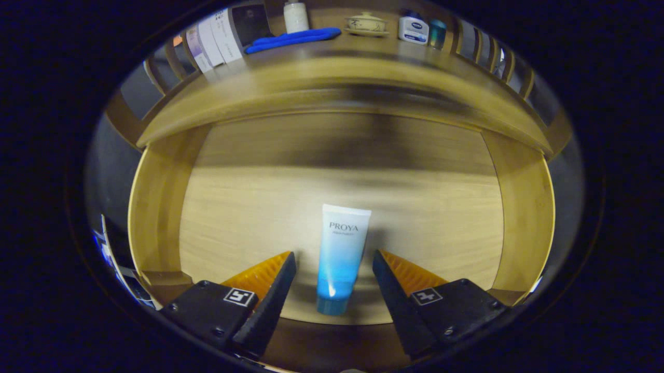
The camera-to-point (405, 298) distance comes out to 6.8 cm.
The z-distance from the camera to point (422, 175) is 17.2 cm.
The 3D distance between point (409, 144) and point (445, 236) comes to 13.2 cm.
